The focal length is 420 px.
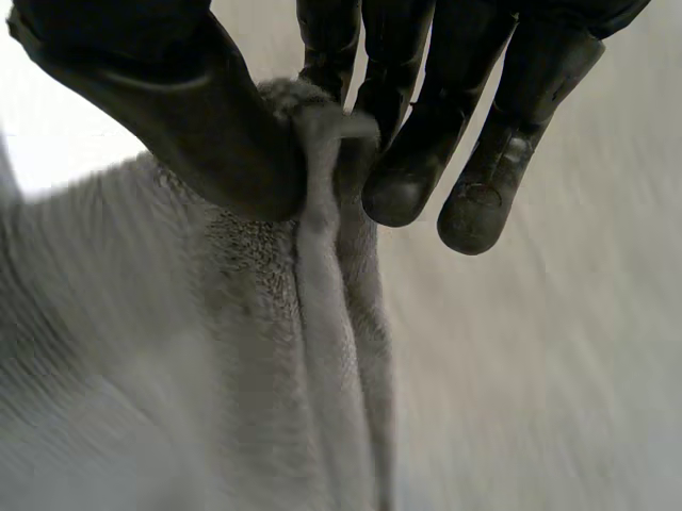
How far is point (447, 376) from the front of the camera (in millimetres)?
584

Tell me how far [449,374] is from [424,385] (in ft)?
0.13

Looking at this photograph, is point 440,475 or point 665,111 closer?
point 665,111

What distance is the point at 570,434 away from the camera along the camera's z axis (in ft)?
1.78

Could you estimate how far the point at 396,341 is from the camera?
60.1cm

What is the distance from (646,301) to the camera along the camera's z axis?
1.630ft

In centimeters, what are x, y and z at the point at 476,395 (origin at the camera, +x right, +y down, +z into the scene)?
(19.2, 19.7, 57.4)

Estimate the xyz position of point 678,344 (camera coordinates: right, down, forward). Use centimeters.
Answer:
(40.3, 10.9, 49.2)

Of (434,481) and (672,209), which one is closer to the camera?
(672,209)

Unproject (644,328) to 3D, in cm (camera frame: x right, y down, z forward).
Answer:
(37.0, 9.2, 50.1)

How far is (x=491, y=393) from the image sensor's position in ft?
1.86

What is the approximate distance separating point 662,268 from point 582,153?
16.4cm

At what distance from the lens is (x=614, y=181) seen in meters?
0.49

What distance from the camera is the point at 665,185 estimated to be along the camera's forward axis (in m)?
0.48

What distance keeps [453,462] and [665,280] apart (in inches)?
14.27

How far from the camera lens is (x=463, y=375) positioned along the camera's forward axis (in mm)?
577

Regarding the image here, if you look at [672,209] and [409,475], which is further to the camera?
[409,475]

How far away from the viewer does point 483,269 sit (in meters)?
0.55

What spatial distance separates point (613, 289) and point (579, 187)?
0.427ft

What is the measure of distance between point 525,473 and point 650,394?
0.19 meters

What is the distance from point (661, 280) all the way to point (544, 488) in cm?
31.1
